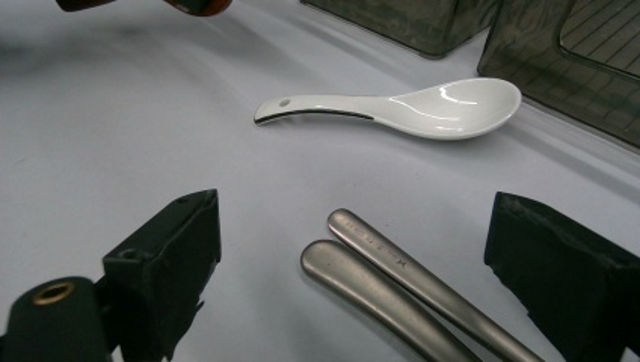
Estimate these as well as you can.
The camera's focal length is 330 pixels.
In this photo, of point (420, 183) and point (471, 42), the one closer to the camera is point (420, 183).
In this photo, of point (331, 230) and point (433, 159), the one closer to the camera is point (331, 230).
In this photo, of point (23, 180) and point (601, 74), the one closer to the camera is point (601, 74).
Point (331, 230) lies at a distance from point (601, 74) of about 14.1 centimeters.
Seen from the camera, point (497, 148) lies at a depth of 16.2 centimeters.
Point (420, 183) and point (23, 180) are 20.6 centimeters apart.
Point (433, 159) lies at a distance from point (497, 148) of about 3.3 centimeters.
